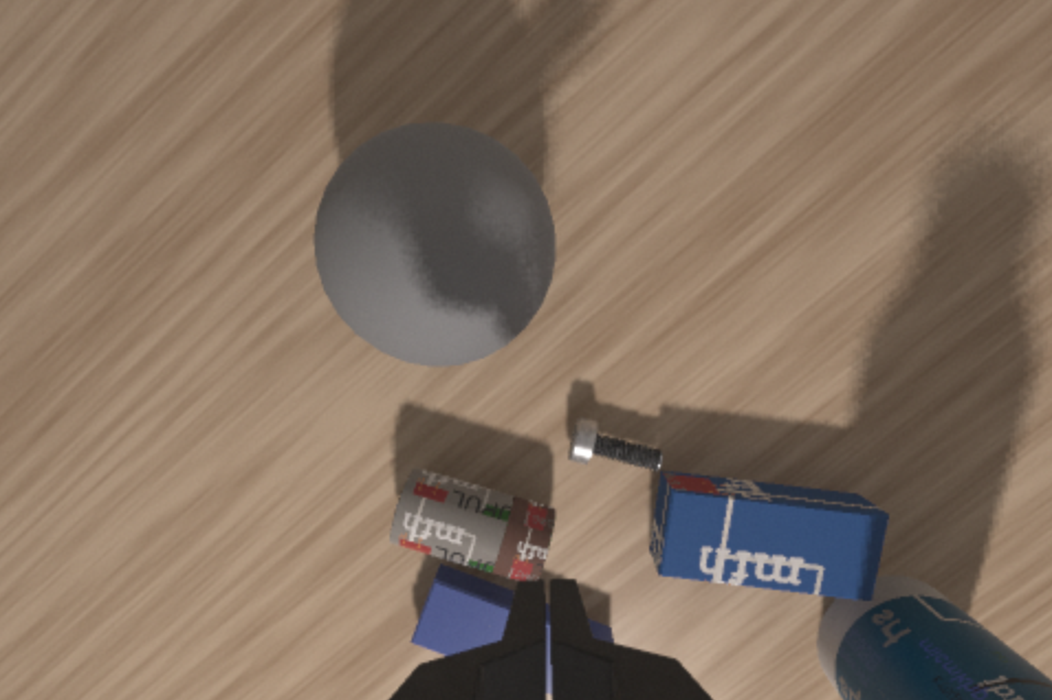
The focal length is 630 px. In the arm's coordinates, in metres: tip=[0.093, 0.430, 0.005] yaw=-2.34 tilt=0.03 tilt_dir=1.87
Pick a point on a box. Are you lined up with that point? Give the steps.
Box: at (766, 536)
Going straight down, the gripper lands at: (550, 486)
Offset right in the image ~ 0.068 m
Offset up in the image ~ -0.010 m
Image right, in the arm's axes = (cos(yaw), sin(yaw)) = (cos(-2.34), sin(-2.34)) = (-0.696, -0.718)
Image up, in the arm's axes = (-sin(yaw), cos(yaw)) = (0.718, -0.696)
Move = offset right * image right + offset up * image up = 0.068 * (-0.696, -0.718) + (-0.010) * (0.718, -0.696) = (-0.055, -0.042) m
Goal = tip + move = (0.093, 0.430) + (-0.055, -0.042) = (0.038, 0.388) m
Distance to move = sqrt((-0.055)**2 + (-0.042)**2) = 0.069 m
Lined up (within 0.02 m)? 0.069 >= 0.02, so no
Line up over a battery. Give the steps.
Battery: at (472, 525)
Going straight down, the gripper lands at: (550, 486)
Offset right in the image ~ -0.025 m
Offset up in the image ~ -0.003 m
Image right, in the arm's axes = (cos(yaw), sin(yaw)) = (cos(-2.34), sin(-2.34)) = (-0.696, -0.718)
Image up, in the arm's axes = (-sin(yaw), cos(yaw)) = (0.718, -0.696)
Move = offset right * image right + offset up * image up = -0.025 * (-0.696, -0.718) + (-0.003) * (0.718, -0.696) = (0.015, 0.020) m
Goal = tip + move = (0.093, 0.430) + (0.015, 0.020) = (0.108, 0.450) m
Distance to move = sqrt(0.015**2 + 0.020**2) = 0.025 m
Lined up before moving (within 0.02 m)? 0.025 >= 0.02, so no
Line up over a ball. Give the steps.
Ball: at (434, 243)
Going straight down, the gripper lands at: (550, 486)
Offset right in the image ~ -0.024 m
Offset up in the image ~ 0.081 m
Image right, in the arm's axes = (cos(yaw), sin(yaw)) = (cos(-2.34), sin(-2.34)) = (-0.696, -0.718)
Image up, in the arm's axes = (-sin(yaw), cos(yaw)) = (0.718, -0.696)
Move = offset right * image right + offset up * image up = -0.024 * (-0.696, -0.718) + 0.081 * (0.718, -0.696) = (0.075, -0.039) m
Goal = tip + move = (0.093, 0.430) + (0.075, -0.039) = (0.168, 0.391) m
Distance to move = sqrt(0.075**2 + (-0.039)**2) = 0.085 m
Lined up before moving (within 0.02 m)? 0.085 >= 0.02, so no
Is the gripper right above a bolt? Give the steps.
Bolt: at (608, 447)
Going straight down, the gripper lands at: (550, 486)
Offset right in the image ~ 0.020 m
Offset up in the image ~ 0.017 m
Image right, in the arm's axes = (cos(yaw), sin(yaw)) = (cos(-2.34), sin(-2.34)) = (-0.696, -0.718)
Image up, in the arm's axes = (-sin(yaw), cos(yaw)) = (0.718, -0.696)
Move = offset right * image right + offset up * image up = 0.020 * (-0.696, -0.718) + 0.017 * (0.718, -0.696) = (-0.002, -0.026) m
Goal = tip + move = (0.093, 0.430) + (-0.002, -0.026) = (0.091, 0.404) m
Distance to move = sqrt((-0.002)**2 + (-0.026)**2) = 0.026 m
Lined up (within 0.02 m)? 0.026 >= 0.02, so no
